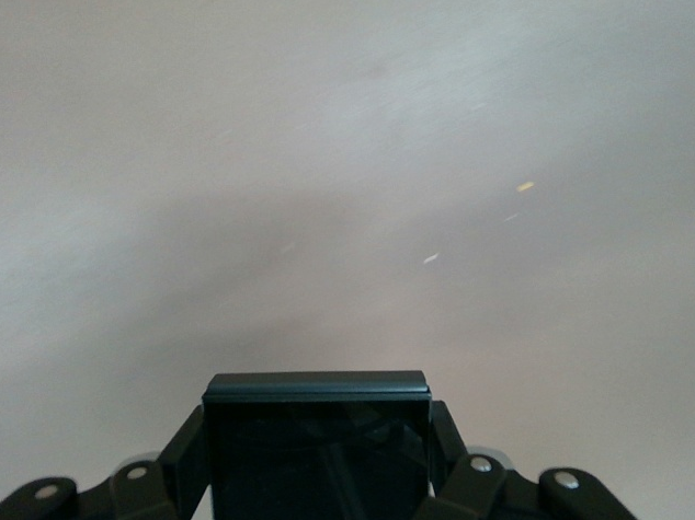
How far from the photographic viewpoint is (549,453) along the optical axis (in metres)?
0.340

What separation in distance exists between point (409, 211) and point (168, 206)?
159 millimetres

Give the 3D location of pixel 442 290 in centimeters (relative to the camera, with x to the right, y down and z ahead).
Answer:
(6.8, 2.2, 30.2)

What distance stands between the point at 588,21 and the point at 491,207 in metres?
0.132

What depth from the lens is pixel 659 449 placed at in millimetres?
348

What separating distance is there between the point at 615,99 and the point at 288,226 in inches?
9.29

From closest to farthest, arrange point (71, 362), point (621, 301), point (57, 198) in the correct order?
point (57, 198) → point (71, 362) → point (621, 301)

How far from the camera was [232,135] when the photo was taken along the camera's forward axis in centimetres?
26.8

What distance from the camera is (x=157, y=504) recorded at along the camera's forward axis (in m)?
0.091

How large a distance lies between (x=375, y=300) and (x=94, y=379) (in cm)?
20.4

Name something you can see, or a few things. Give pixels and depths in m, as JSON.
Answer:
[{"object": "phone", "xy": [316, 447], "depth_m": 0.135}]

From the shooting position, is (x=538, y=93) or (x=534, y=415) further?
(x=534, y=415)

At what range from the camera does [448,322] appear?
308mm

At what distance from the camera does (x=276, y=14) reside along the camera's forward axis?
25.5 cm

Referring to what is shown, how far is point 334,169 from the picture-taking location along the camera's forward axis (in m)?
0.278

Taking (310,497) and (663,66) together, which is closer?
(310,497)

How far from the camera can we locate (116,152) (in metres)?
0.265

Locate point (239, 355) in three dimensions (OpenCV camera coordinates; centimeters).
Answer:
(-7.6, 6.8, 30.0)
